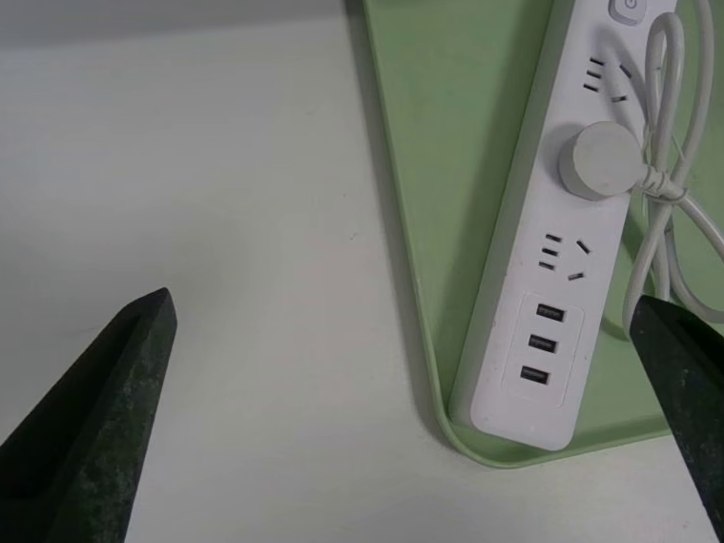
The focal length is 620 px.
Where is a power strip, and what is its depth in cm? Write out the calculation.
Position in the image: (534, 323)
Edge pixels: (505, 189), (624, 219)
Span in pixels = sqrt((624 - 505)^2 + (219 - 189)^2) = 123 px
True span: about 5.4 cm
Depth = focal length * true span / span in pixels = 620 * 5.4 / 123 = 27.2 cm
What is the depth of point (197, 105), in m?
0.283
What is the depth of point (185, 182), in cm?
28.0
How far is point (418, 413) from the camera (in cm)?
28.8
